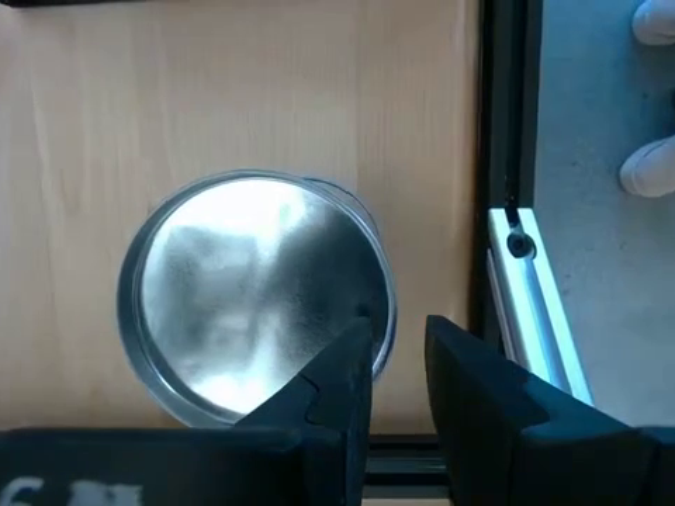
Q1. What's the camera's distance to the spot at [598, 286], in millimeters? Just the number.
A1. 997

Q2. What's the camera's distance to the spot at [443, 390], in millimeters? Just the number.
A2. 84

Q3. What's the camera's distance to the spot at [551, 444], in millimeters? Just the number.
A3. 48

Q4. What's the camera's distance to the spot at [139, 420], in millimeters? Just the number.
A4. 219

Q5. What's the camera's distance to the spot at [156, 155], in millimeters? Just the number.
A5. 200

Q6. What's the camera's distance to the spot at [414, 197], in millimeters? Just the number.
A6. 198

